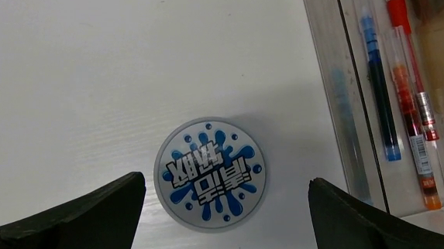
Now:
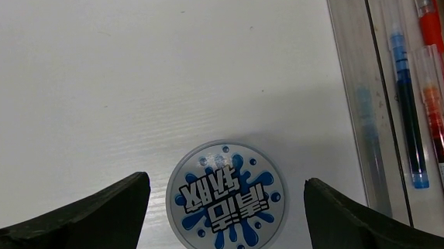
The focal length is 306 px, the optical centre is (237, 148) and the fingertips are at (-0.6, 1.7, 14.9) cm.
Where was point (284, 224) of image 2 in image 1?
[266, 193]
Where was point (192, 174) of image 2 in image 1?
[178, 151]
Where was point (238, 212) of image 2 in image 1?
[222, 184]
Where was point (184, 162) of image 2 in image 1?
[170, 140]
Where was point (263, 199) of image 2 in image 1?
[245, 172]
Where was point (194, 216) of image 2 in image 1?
[181, 190]
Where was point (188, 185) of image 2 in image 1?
[174, 161]
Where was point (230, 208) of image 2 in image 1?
[215, 181]
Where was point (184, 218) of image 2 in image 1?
[172, 193]
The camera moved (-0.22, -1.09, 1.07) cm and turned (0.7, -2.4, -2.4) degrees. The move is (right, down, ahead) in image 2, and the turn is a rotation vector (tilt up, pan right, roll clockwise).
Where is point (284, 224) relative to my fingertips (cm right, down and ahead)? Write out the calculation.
Match in image 1: (266, 193)
Lens distortion: small
Corrected for the turn = (266, 193) rotated by (-0.7, 2.4, 2.4) degrees = (277, 199)
Disparity in y = 199 - 224 = -25 px
Pixels from centre = 199 - 148 = 51 px
Depth = (focal length * move down - pixels from centre * move ahead) / disparity = (306 * (-1.09) - 51 * 1.07) / (-25) = (-333.54 - 54.57) / (-25) = -388.11 / (-25) = 15.5 cm
Right of the camera = (x - centre x) * depth / focal length = (284 - 237) * 15.5 / 306 = 2.4 cm
Down from the camera = (y - centre y) * depth / focal length = (224 - 148) * 15.5 / 306 = 3.8 cm
From the fingertips = (right, down, depth) - fingertips = (2.4, 3.8, 15.5) - (-0.6, 1.7, 14.9) = (3.0, 2.1, 0.6) cm
Between the fingers? no
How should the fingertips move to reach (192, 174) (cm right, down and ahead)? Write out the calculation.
Match in image 1: (178, 151)
Lens distortion: small
Corrected for the turn = (178, 151) rotated by (-0.7, 2.4, 2.4) degrees = (191, 153)
Disparity in y = 153 - 174 = -21 px
Pixels from centre = 153 - 148 = 5 px
Depth = (focal length * move down - pixels from centre * move ahead) / disparity = (306 * (-1.09) - 5 * 1.07) / (-21) = (-333.54 - 5.35) / (-21) = -338.89 / (-21) = 16.1 cm
Right of the camera = (x - centre x) * depth / focal length = (192 - 237) * 16.1 / 306 = -2.4 cm
Down from the camera = (y - centre y) * depth / focal length = (174 - 148) * 16.1 / 306 = 1.4 cm
From the fingertips = (right, down, depth) - fingertips = (-2.4, 1.4, 16.1) - (-0.6, 1.7, 14.9) = (-1.8, -0.3, 1.2) cm
Between the fingers? maybe
